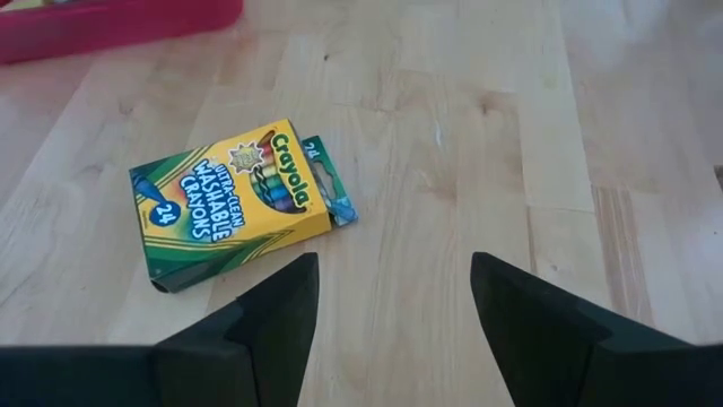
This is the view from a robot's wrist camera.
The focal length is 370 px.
Operator: Please determine whether point column 460, row 78 is closer to the camera than point column 569, row 199.
Robot: No
Operator: How far is point column 287, row 23 beyond point column 552, row 268 as seen from the camera, in centimeters?
Robot: That's about 8.5 cm.
Operator: Figure out whether point column 223, row 70 or point column 153, row 273 is nearer the camera.
Robot: The closer one is point column 153, row 273.
Operator: How far into the scene is point column 93, row 31, counting from the camera, in centimeters?
Robot: Close to 27.2 cm.
Operator: dist point column 223, row 70 to point column 153, row 273, in centimeters?
Robot: roughly 17.1 cm
